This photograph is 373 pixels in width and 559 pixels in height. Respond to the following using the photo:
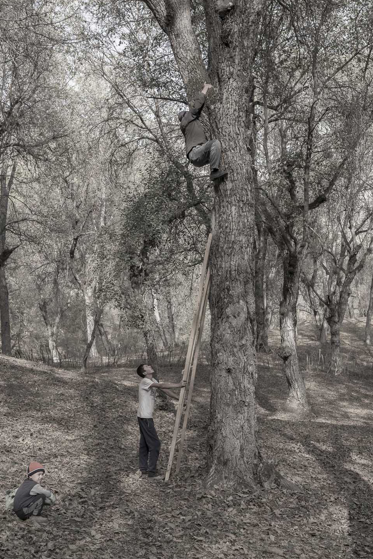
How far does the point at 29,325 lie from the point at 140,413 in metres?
31.4

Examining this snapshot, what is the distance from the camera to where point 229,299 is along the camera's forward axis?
19.7 feet

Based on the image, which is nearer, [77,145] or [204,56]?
[204,56]

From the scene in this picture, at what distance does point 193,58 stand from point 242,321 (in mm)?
3299

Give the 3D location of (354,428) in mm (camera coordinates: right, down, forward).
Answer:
(3515, 3123, 10497)

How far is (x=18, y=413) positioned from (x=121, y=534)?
4.38 m

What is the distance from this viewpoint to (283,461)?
24.3 ft

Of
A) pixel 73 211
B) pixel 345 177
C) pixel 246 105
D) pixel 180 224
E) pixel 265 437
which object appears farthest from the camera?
pixel 73 211

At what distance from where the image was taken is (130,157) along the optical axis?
13.2 meters

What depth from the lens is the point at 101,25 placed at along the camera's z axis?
1239cm

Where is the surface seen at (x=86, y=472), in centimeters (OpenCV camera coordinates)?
(-128, 246, 640)

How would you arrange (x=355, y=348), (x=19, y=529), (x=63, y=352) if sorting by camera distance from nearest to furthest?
1. (x=19, y=529)
2. (x=355, y=348)
3. (x=63, y=352)

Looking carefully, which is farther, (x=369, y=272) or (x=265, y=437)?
(x=369, y=272)

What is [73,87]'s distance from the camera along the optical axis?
17278mm

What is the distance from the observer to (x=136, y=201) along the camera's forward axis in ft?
36.2

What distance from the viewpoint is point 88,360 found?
21681 millimetres

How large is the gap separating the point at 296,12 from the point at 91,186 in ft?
32.9

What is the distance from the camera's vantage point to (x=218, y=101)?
6126 millimetres

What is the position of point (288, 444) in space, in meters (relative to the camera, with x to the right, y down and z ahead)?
(1.74, 2.80, 8.49)

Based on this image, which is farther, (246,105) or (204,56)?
(204,56)

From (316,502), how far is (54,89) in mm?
12735

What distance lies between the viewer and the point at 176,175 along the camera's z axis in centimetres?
1072

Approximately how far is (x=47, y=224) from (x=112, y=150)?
15.9ft
